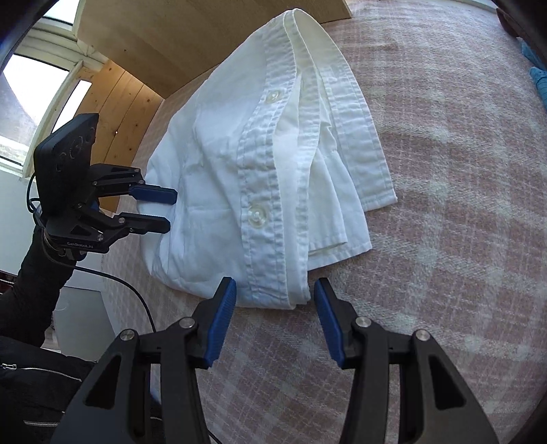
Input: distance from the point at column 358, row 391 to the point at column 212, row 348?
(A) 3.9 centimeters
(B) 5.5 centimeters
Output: B
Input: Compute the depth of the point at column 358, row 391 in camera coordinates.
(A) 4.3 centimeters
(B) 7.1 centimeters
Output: A
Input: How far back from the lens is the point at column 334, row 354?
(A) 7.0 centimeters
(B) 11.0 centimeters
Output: A
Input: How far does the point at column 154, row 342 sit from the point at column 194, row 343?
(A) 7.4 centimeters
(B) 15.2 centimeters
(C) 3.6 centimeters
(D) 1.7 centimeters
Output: D
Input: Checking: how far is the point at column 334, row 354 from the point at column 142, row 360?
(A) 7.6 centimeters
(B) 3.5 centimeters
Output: A
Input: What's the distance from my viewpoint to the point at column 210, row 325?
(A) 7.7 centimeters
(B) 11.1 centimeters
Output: A
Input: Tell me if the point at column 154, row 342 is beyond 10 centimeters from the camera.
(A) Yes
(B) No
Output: B
